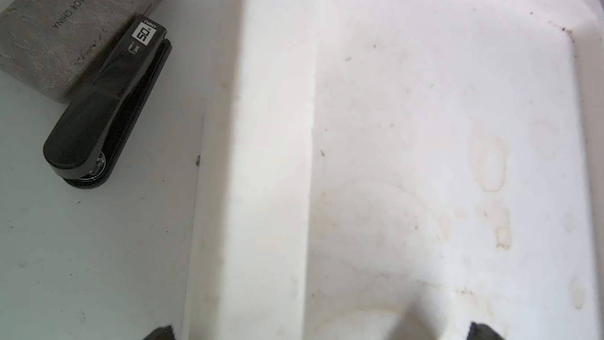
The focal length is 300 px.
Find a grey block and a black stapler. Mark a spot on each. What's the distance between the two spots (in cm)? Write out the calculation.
Grey block: at (48, 40), depth ≈ 24.1 cm
Black stapler: at (83, 146), depth ≈ 22.1 cm
Gap across the image ≈ 9.3 cm
Depth gap = 24.1 − 22.1 = 2.0 cm
Straight-line distance = √(gap across the image² + depth gap²) = √(9.3² + 2.0²) = 9.5 cm
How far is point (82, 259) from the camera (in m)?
0.26
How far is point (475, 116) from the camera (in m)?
0.13
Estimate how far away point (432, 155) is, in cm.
11.4
